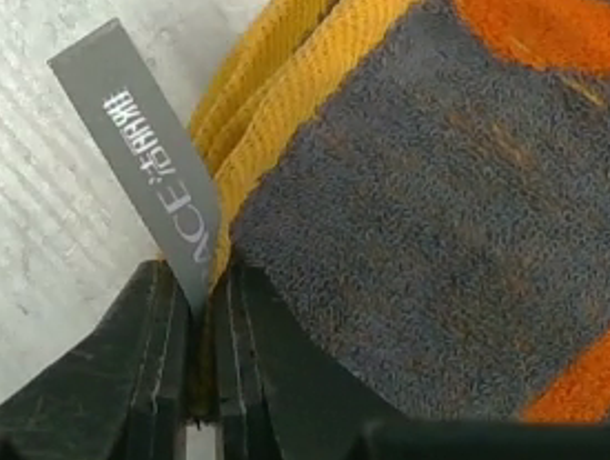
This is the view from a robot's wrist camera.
[request] What's the camera depth reading for point [220, 107]?
[reply] 6.1 in
[request] From the camera, how far is point [542, 372]?
[reply] 6.5 in
[request] Point [393, 396] from point [526, 367], distance?
[reply] 1.0 in
[request] Compute the depth of point [526, 367] in camera coordinates.
[reply] 6.5 in
